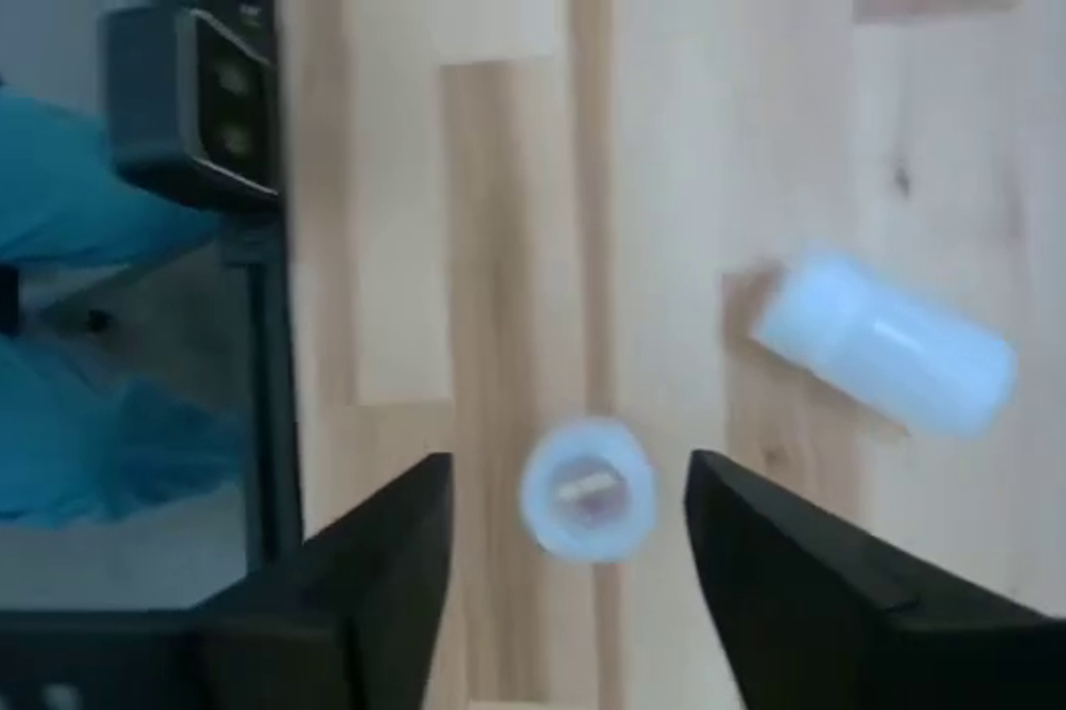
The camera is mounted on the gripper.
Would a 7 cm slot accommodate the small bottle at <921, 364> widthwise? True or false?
true

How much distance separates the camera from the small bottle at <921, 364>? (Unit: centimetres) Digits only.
17.1

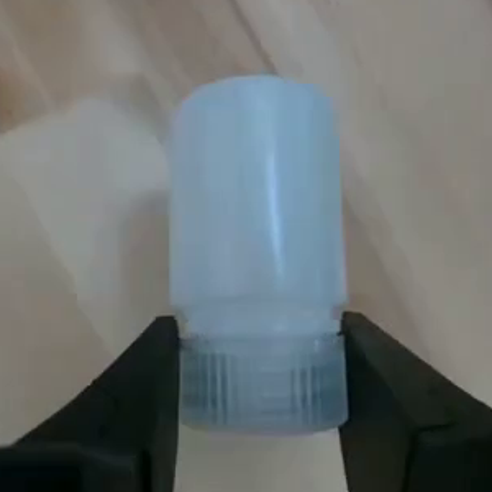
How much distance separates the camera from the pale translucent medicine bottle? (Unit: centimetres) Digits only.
9.5

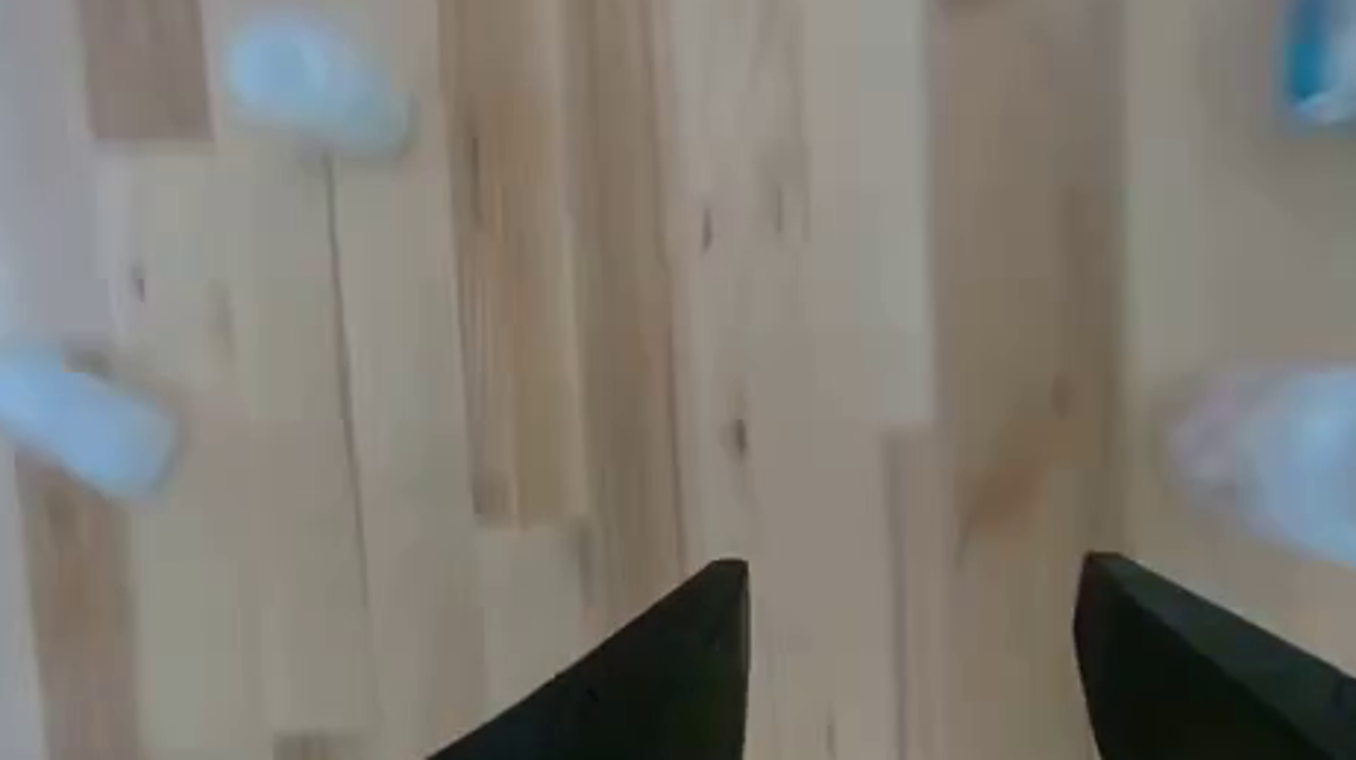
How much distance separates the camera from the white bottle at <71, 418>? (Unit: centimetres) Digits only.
33.2

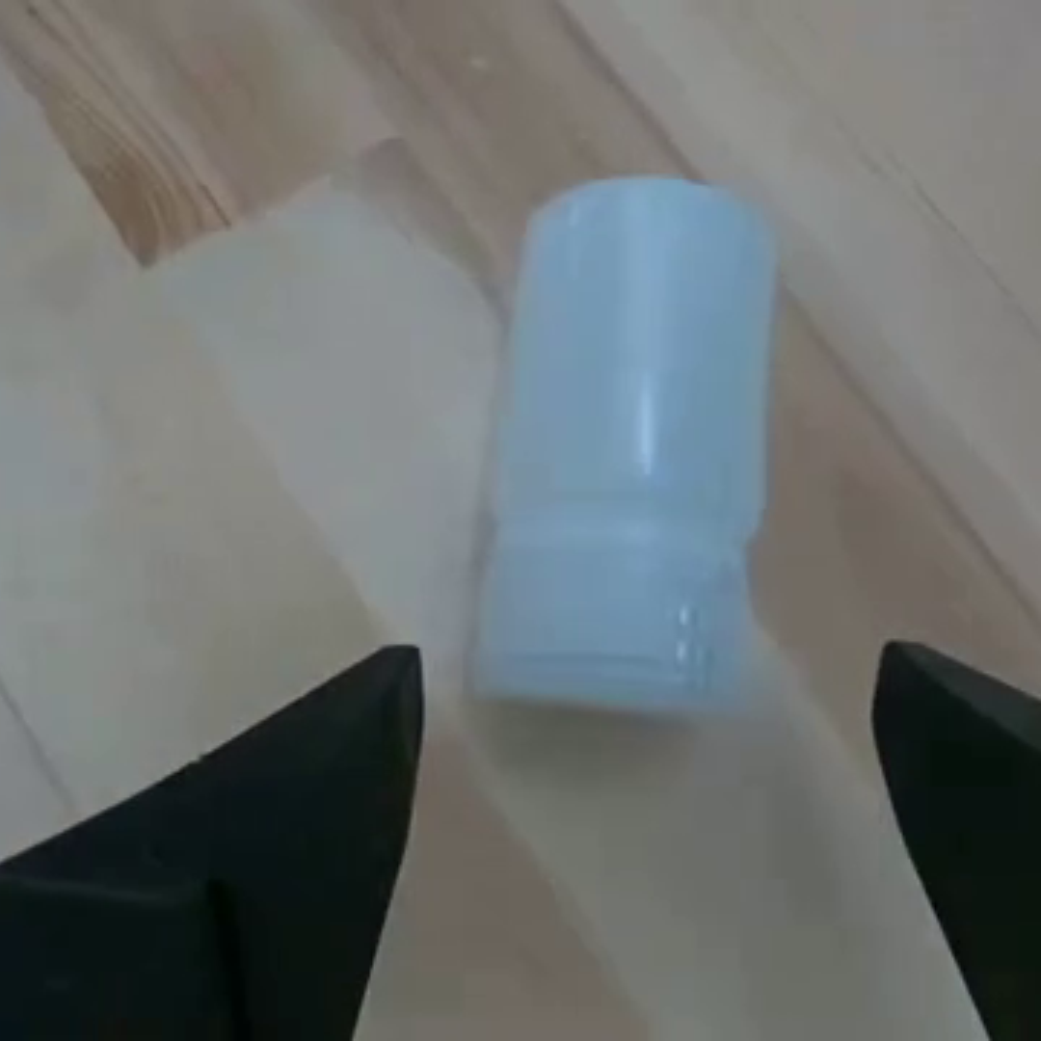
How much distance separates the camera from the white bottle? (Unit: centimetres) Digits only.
10.8

